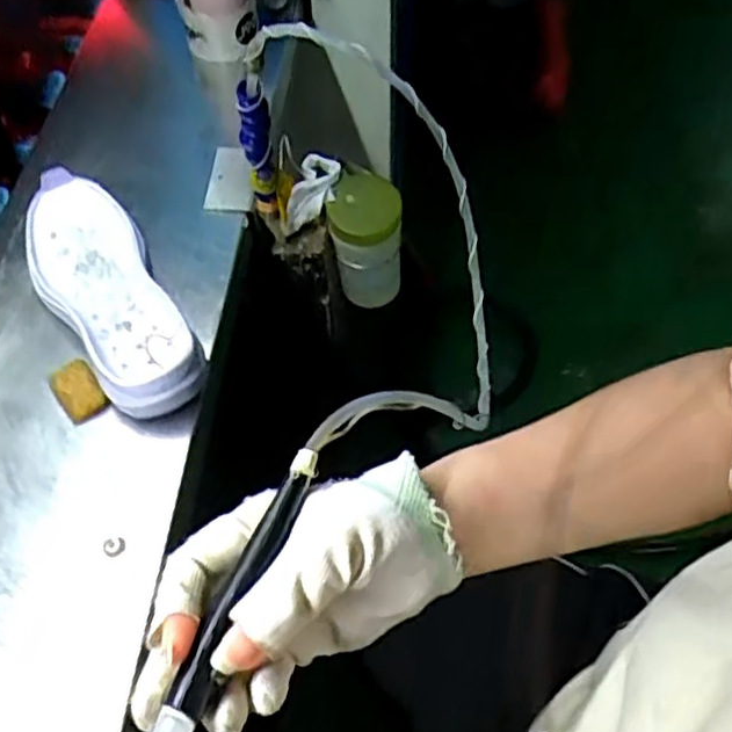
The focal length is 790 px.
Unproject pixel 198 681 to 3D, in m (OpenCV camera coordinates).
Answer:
(-0.059, 0.112, 0.280)

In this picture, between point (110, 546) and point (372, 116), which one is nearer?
point (110, 546)

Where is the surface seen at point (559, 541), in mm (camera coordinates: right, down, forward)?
(93, 84, 379)

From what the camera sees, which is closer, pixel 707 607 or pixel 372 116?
pixel 707 607

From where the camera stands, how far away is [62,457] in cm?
60.7

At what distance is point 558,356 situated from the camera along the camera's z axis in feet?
4.901

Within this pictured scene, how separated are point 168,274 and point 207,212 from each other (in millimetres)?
74

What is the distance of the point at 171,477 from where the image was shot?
597 millimetres

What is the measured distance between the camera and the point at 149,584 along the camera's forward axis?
0.554 metres

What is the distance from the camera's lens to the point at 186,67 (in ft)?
2.902

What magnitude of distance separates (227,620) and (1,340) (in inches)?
18.70

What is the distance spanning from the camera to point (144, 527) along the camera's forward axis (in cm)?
57.4

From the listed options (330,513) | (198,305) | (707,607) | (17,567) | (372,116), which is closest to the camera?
(707,607)

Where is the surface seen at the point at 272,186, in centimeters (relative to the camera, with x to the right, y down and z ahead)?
(-8.6, -16.5, 71.6)

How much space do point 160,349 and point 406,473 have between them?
1.159 ft

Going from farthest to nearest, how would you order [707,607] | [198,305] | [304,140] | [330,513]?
[304,140]
[198,305]
[330,513]
[707,607]

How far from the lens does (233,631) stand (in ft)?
0.933

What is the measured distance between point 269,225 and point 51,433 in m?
0.289

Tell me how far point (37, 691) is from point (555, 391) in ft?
3.789

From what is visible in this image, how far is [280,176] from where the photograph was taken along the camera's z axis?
0.710m

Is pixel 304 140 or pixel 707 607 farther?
pixel 304 140

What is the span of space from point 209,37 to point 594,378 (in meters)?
1.005

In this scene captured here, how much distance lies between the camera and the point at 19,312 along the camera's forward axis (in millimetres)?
684
